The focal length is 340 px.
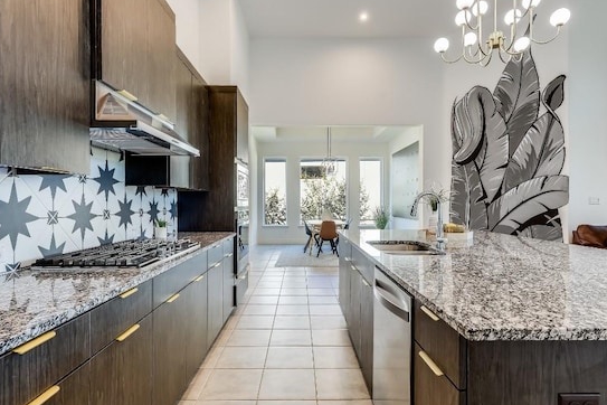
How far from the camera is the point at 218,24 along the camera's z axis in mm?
4166

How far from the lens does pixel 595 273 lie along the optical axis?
143 centimetres

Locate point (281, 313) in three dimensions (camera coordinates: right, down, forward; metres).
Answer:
(-0.24, 1.22, 3.72)

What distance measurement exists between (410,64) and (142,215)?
16.4ft

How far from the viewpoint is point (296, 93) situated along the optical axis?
5.73 meters

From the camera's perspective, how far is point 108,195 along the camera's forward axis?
234 cm

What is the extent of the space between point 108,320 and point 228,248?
2058 millimetres

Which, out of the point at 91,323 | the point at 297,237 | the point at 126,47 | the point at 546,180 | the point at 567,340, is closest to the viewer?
the point at 567,340

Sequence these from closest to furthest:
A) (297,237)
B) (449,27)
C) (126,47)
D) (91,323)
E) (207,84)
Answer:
1. (91,323)
2. (126,47)
3. (207,84)
4. (449,27)
5. (297,237)

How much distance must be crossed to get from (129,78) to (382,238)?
212 cm

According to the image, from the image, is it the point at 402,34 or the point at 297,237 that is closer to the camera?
the point at 402,34

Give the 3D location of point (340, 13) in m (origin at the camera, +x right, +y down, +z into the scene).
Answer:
(0.56, -2.83, 5.06)

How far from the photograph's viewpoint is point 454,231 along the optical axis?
285 cm

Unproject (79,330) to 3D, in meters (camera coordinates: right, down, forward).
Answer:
(-0.72, 0.41, 1.09)

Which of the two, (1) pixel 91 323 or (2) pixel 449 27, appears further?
(2) pixel 449 27

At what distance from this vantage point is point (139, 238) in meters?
2.70

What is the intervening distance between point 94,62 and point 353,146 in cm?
865

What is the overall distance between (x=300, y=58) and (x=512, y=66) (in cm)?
326

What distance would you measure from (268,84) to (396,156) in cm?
453

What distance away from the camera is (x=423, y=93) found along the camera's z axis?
5.78 metres

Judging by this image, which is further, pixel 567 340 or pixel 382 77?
pixel 382 77

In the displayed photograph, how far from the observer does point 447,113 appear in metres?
5.73

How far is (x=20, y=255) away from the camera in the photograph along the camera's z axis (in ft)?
5.19
